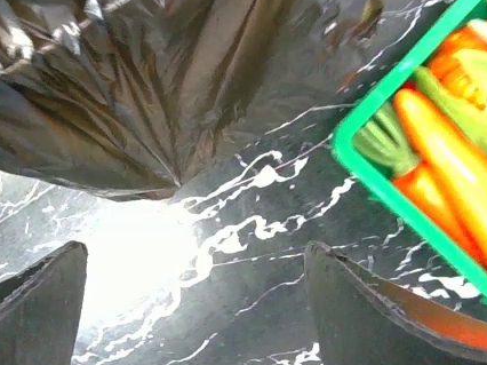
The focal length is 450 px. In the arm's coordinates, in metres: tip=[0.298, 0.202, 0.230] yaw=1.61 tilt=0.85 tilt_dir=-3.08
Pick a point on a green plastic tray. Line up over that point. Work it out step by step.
Green plastic tray: at (470, 5)
Spot straight below the gripper: (206, 214)
Offset right in the image ≈ 0.175 m
Offset up in the image ≈ 0.140 m
Image right, in the arm's axes = (cos(yaw), sin(yaw)) = (cos(1.61), sin(1.61)) = (-0.039, 0.999)
Image up, in the arm's axes = (-sin(yaw), cos(yaw)) = (-0.999, -0.039)
Move = offset right × image right + offset up × image up = 0.175 × (-0.039, 0.999) + 0.140 × (-0.999, -0.039) = (-0.147, 0.169) m
Goal = tip + move = (0.298, 0.202) + (-0.147, 0.169) = (0.151, 0.371) m
Distance to move = √((-0.147)² + 0.169²) = 0.224 m
Lined up already (within 0.02 m)? 0.224 ≥ 0.02, so no
